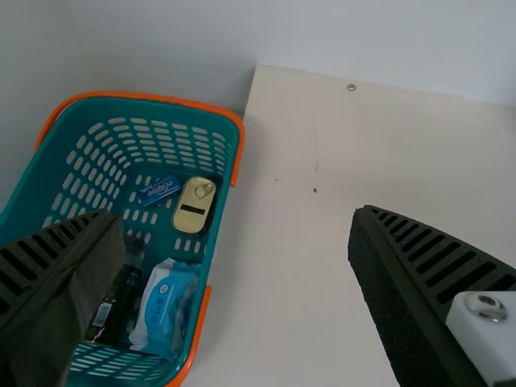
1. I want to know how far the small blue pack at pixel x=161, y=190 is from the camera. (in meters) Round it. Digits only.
0.58
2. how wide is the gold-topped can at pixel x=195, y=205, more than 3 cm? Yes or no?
yes
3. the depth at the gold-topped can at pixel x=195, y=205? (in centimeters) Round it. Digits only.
54
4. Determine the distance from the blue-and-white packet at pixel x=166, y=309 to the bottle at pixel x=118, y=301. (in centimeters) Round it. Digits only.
8
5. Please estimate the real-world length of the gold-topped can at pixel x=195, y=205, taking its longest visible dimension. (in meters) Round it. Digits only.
0.10
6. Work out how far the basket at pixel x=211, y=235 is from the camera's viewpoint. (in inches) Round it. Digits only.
14
